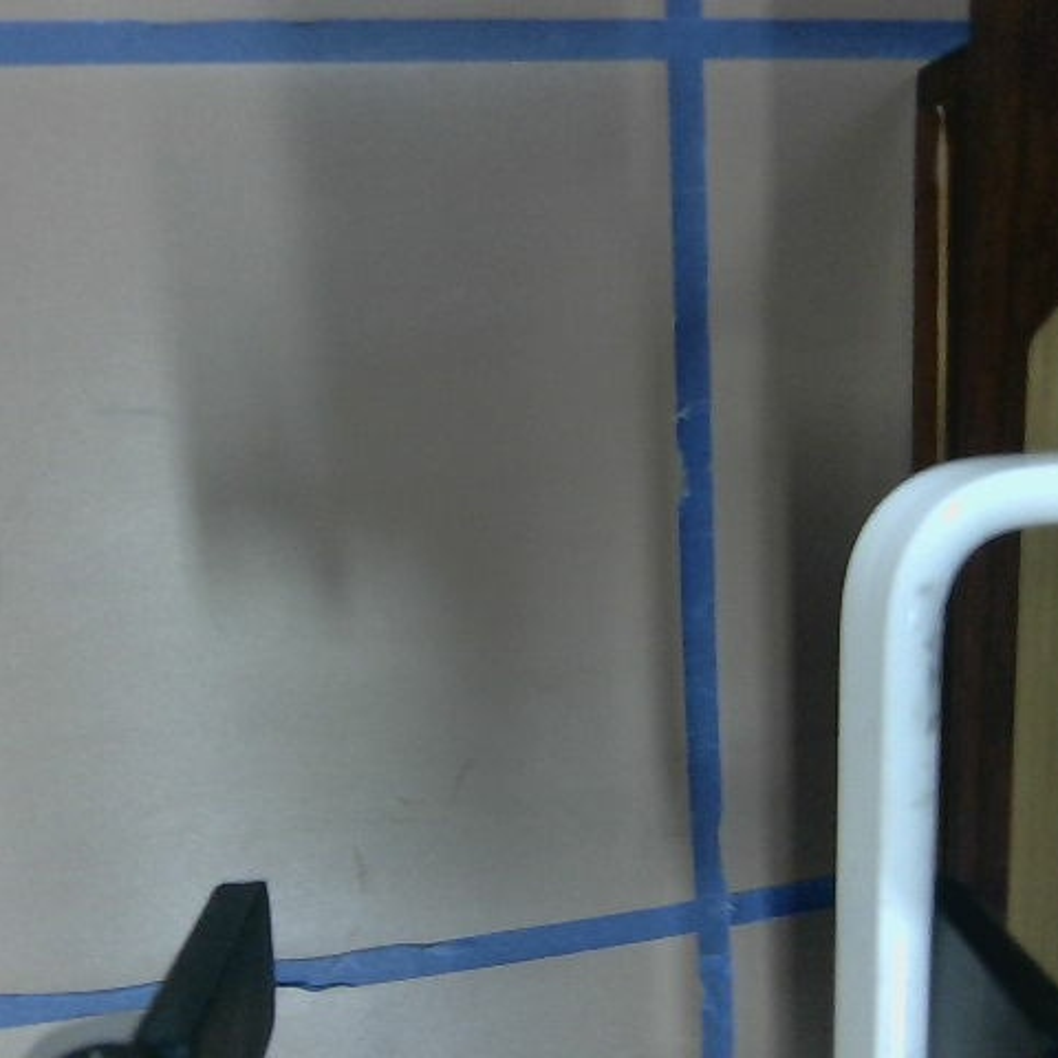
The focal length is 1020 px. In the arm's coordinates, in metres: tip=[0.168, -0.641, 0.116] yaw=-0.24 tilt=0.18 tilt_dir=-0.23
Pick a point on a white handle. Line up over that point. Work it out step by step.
White handle: pixel (887, 726)
Spot straight below the gripper: (468, 697)
Gap right in the picture ≈ 0.045 m
Gap up in the picture ≈ 0.028 m, ignoring height (the point only appears below the landing spot because of the viewpoint)
Picture right, in the arm's axes = (cos(yaw), sin(yaw)) = (cos(-0.24), sin(-0.24)) = (0.971, -0.238)
Picture up, in the arm's axes = (-sin(yaw), cos(yaw)) = (0.238, 0.971)
Move = gap right * picture right + gap up * picture up = 0.045 * (0.971, -0.238) + 0.028 * (0.238, 0.971) = (0.050, 0.016) m
Goal = tip + move = (0.168, -0.641) + (0.050, 0.016) = (0.218, -0.625) m
Length of the move = sqrt(0.050^2 + 0.016^2) = 0.052 m
Lined up to begin with (within 0.02 m)? 0.052 >= 0.02, so no
